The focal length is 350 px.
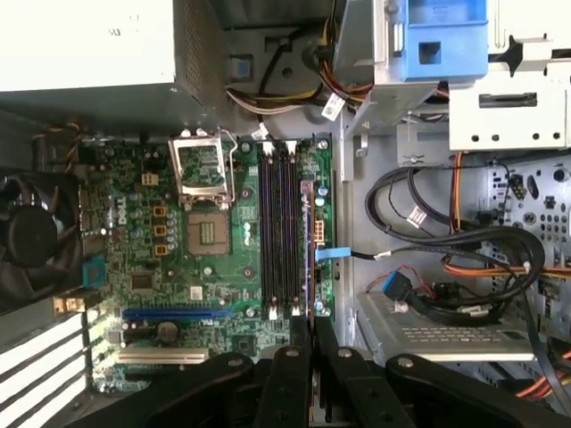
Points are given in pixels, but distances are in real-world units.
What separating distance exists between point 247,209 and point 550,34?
24.7 cm

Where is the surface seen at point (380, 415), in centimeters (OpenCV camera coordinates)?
(2.1, 4.4, 7.9)

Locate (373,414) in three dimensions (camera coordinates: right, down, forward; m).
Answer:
(0.020, 0.044, 0.078)

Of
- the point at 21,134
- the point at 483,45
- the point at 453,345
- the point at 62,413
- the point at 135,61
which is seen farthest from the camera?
the point at 62,413

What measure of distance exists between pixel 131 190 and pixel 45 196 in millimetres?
86

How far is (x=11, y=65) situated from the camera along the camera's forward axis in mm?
192

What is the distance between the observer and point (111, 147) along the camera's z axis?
0.34m

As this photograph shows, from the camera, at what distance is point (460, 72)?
6.65 inches

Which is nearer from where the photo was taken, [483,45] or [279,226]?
[483,45]

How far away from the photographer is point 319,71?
28.1 cm

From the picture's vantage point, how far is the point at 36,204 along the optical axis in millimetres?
248

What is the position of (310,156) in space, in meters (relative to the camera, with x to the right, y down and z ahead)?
(0.022, -0.057, 0.328)

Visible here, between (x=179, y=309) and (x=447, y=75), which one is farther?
(x=179, y=309)

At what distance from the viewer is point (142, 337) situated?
0.34m

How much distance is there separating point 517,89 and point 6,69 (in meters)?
0.27

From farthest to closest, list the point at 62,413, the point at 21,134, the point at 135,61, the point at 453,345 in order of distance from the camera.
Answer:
the point at 62,413 → the point at 21,134 → the point at 453,345 → the point at 135,61

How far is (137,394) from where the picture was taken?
0.09 meters

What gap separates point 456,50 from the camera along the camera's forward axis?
16.8 cm

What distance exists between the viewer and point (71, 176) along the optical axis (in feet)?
0.93

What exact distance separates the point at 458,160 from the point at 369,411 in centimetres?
24.1

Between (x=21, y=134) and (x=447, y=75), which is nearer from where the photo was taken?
(x=447, y=75)

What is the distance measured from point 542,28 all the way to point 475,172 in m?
0.18

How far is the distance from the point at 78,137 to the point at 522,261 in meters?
0.38
